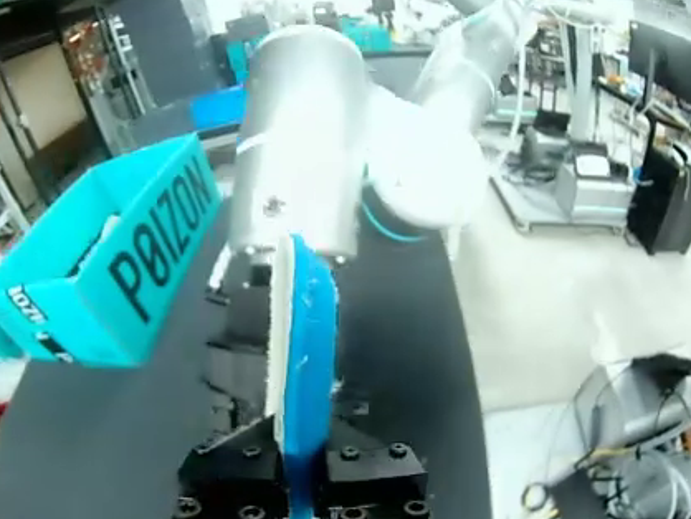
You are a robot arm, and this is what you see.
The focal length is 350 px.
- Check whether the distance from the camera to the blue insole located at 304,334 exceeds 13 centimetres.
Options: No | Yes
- No
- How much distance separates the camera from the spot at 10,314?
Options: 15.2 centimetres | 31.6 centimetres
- 31.6 centimetres
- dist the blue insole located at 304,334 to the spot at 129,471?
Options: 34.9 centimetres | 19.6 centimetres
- 34.9 centimetres
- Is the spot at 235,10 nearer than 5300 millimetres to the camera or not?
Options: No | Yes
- Yes
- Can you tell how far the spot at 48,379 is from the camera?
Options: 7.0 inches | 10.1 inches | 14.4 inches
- 14.4 inches
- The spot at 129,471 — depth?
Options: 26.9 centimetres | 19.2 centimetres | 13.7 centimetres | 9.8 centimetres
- 26.9 centimetres
